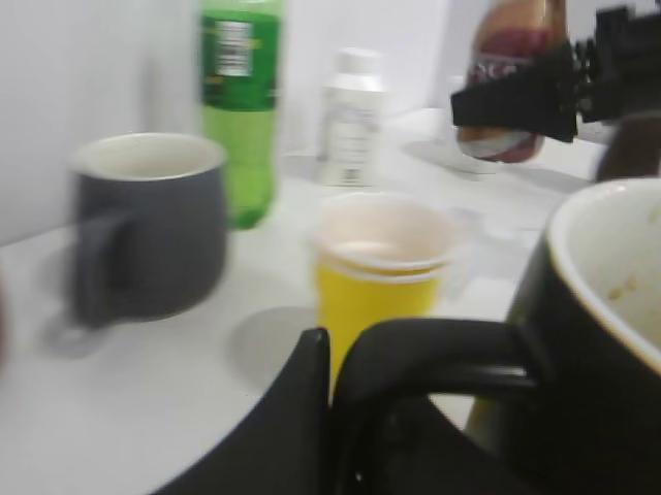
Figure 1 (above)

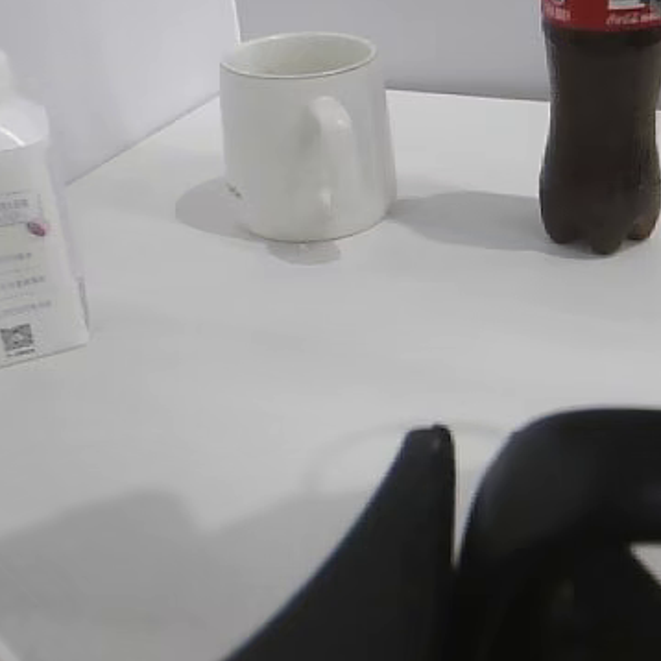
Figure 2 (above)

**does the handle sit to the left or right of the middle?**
Right.

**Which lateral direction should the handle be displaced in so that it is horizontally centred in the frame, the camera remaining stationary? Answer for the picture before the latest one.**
Right.

